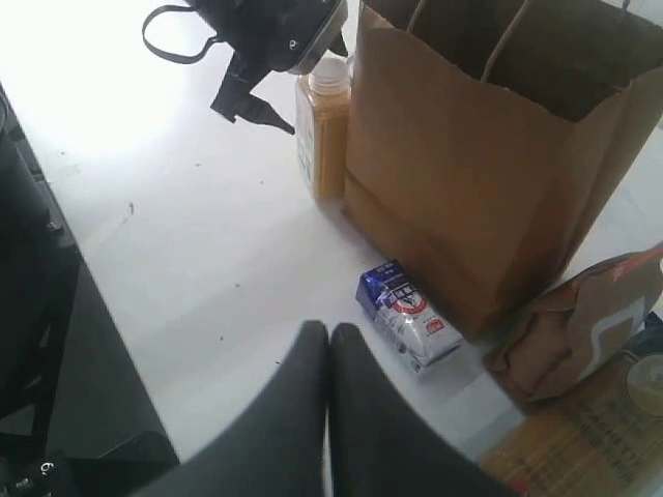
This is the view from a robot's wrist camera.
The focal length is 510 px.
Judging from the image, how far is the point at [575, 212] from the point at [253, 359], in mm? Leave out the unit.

304

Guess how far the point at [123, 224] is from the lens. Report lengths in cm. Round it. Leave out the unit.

59

